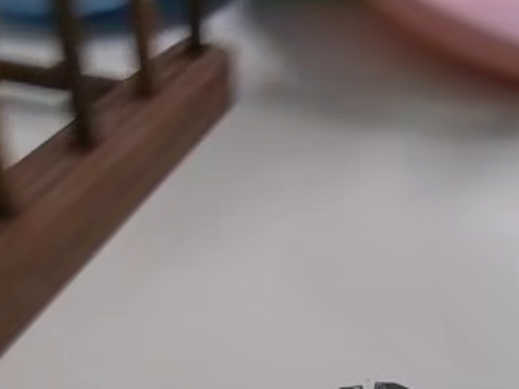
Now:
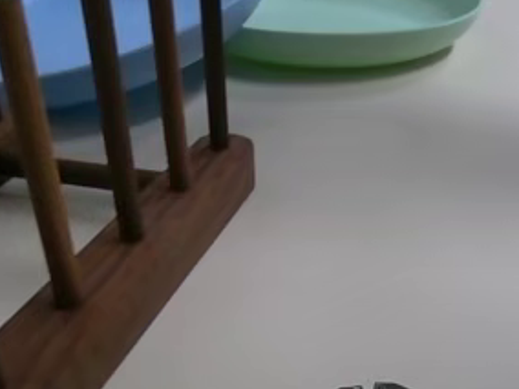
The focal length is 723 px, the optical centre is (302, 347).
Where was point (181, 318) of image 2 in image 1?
[139, 239]
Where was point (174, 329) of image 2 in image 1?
[130, 250]
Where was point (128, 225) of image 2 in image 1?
[83, 132]
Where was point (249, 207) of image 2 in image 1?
[227, 121]
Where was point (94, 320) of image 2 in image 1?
[32, 234]
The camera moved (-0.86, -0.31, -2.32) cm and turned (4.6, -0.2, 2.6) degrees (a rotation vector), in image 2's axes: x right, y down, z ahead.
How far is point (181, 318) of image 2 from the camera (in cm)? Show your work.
Match in image 1: (139, 239)
Lens distortion: small
With the camera's turn undone = (139, 239) rotated by (-4.6, 0.2, -2.6) degrees = (140, 305)
Shift in x = 140 - 181 = -41 px
Pixels from centre = 140 - 302 = -162 px
Depth = (focal length * move right - pixels from centre * move ahead) / shift = (723 * (-0.86) - (-162) * (-2.32)) / (-41) = (-621.78 - 375.84) / (-41) = -997.62 / (-41) = 24.3 cm
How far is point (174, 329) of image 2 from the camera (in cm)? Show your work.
Match in image 1: (130, 250)
Lens distortion: small
With the camera's turn undone = (130, 250) rotated by (-4.6, 0.2, -2.6) degrees = (131, 316)
Shift in x = 131 - 174 = -43 px
Pixels from centre = 131 - 302 = -171 px
Depth = (focal length * move right - pixels from centre * move ahead) / shift = (723 * (-0.86) - (-171) * (-2.32)) / (-43) = (-621.78 - 396.72) / (-43) = -1018.5 / (-43) = 23.7 cm
